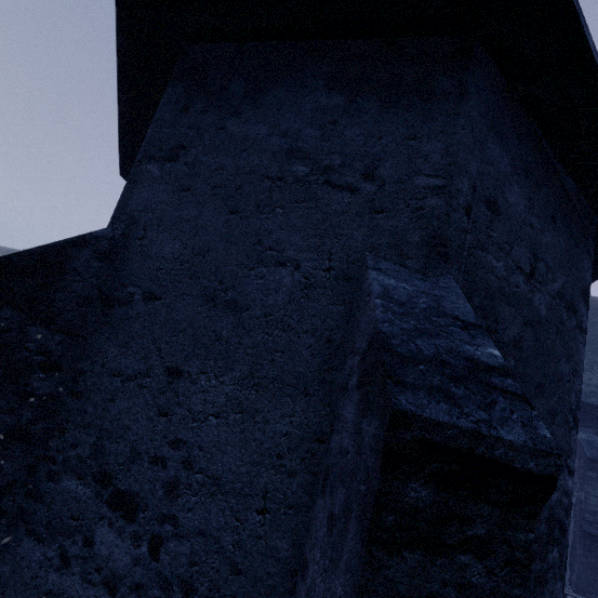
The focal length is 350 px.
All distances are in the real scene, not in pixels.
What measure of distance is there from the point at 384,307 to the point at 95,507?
2.57m

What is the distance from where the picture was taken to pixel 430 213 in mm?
2712

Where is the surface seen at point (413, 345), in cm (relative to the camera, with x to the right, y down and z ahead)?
(58, 24, 176)

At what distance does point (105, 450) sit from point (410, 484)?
7.78ft

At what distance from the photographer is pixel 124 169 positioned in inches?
259

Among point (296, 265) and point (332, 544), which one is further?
point (296, 265)

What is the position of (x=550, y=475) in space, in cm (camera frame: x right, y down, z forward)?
(97, 68, 134)

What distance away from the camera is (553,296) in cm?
389

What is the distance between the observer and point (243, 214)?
3058mm

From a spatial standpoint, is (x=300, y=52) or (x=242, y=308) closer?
(x=242, y=308)

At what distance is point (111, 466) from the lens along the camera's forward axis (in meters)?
2.56

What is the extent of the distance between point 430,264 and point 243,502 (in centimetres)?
214

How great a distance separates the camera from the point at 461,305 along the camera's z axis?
2.29 metres

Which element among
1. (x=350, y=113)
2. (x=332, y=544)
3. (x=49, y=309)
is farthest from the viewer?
(x=350, y=113)

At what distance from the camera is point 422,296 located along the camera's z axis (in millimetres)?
2268

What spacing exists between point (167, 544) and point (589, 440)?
17.4 metres

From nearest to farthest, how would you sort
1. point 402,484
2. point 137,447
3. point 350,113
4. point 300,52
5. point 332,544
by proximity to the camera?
point 402,484 → point 332,544 → point 137,447 → point 350,113 → point 300,52

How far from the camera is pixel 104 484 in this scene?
2.53 metres

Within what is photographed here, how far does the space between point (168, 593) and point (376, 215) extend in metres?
3.08

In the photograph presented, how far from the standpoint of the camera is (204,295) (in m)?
2.88

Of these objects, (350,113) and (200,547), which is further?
(350,113)

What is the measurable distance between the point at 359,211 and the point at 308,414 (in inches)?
64.3

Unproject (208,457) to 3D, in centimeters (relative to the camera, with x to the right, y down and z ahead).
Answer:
(-66, 116, 244)
